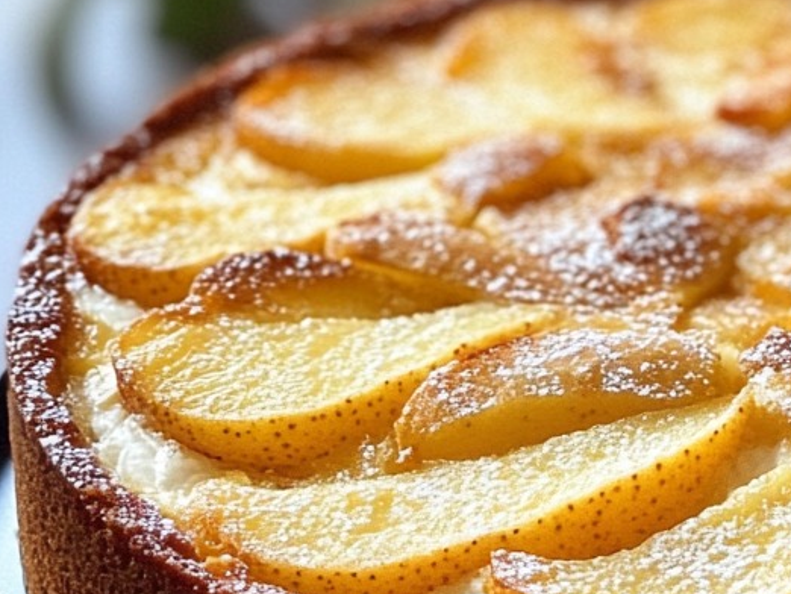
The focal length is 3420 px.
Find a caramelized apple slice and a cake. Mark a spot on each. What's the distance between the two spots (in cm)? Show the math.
Caramelized apple slice: at (473, 506), depth ≈ 55.2 cm
Cake: at (726, 455), depth ≈ 56.5 cm
Difference across the image ≈ 4.1 cm
Depth difference = 56.5 − 55.2 = 1.3 cm
Distance = √(difference across the image² + depth difference²) = √(4.1² + 1.3²) = 4.3 cm
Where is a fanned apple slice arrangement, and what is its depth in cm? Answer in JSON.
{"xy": [732, 325], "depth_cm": 59.7}
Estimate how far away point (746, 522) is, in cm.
54.9
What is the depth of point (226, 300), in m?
0.595
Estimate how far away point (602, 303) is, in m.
0.603
